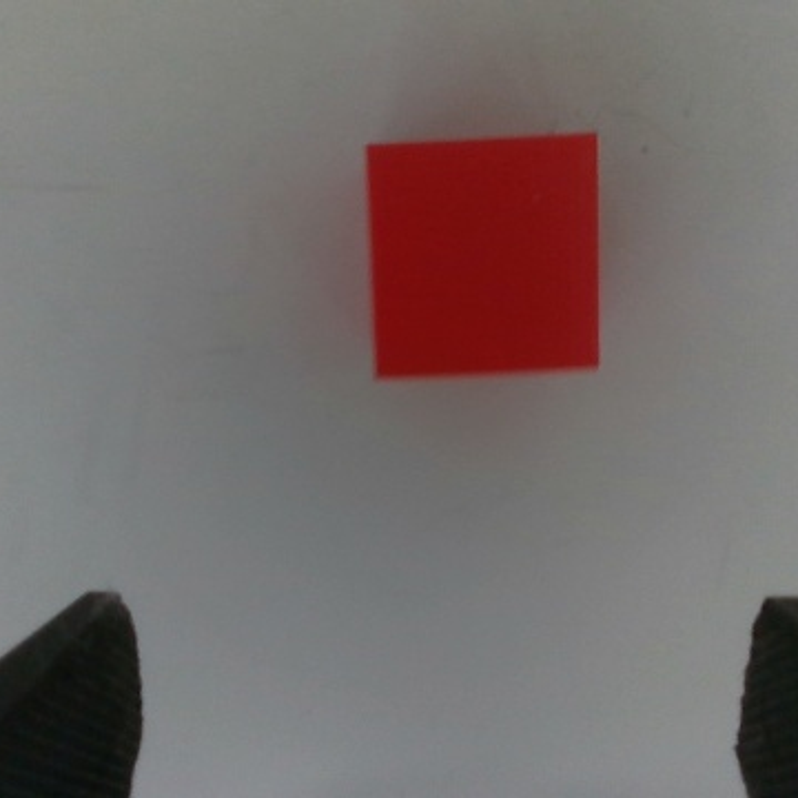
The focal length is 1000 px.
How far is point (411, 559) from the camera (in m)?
0.27
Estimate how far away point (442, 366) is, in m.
0.21
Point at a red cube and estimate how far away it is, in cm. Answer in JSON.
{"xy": [484, 256], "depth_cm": 20.9}
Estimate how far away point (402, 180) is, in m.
0.21
